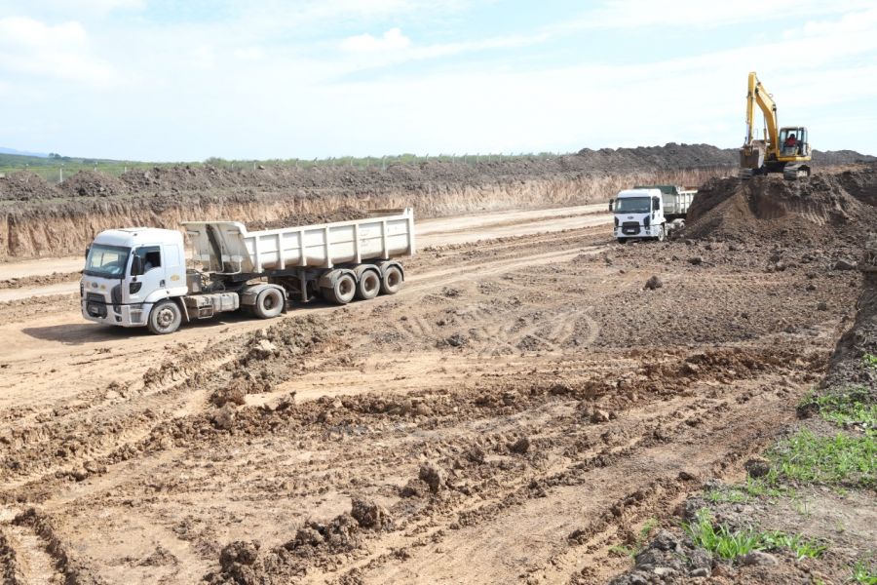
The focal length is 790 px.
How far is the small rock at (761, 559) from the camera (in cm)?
578.1
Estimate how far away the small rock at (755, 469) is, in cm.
807.8
